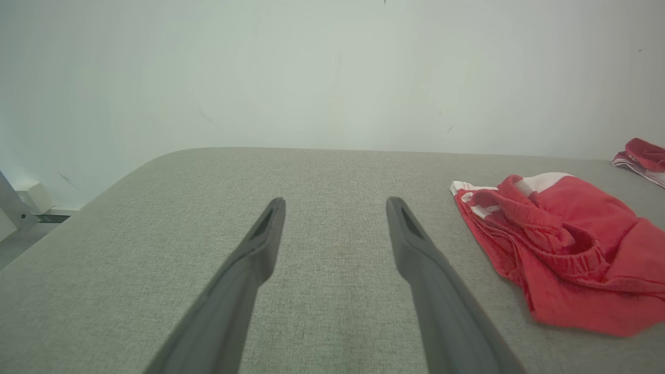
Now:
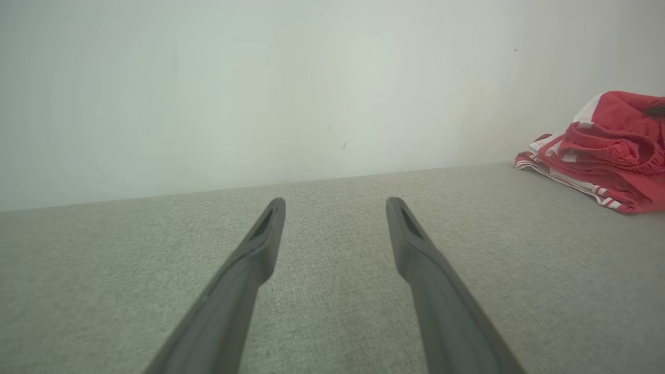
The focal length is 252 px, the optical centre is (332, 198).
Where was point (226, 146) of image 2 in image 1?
[361, 122]
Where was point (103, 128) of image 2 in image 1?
[288, 103]
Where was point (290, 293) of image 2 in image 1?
[419, 200]
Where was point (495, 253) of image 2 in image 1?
hidden
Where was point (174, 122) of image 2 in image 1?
[330, 102]
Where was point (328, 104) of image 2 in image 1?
[444, 94]
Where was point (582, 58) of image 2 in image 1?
out of view
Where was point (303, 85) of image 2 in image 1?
[426, 79]
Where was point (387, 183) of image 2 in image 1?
[485, 160]
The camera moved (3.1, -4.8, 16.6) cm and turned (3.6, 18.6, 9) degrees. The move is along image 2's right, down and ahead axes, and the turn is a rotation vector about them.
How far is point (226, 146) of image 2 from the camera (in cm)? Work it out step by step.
Same point in image 1: (361, 122)
Lens distortion: small
With the camera's turn undone = (361, 122) rotated by (-3.6, -18.6, -9) degrees = (268, 140)
Parallax in x = 268 - 226 = 42 px
Pixels from centre = 268 - 332 = -64 px
Depth = (focal length * move right - pixels from centre * move ahead) / parallax = (252 * 3.1 - (-64) * 16.6) / 42 = (781.2 - (-1062.4)) / 42 = 1843.6 / 42 = 43.9 cm
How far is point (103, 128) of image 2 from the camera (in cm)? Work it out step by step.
Same point in image 1: (288, 103)
Lens distortion: too large to triangulate
Depth: about 36.9 cm
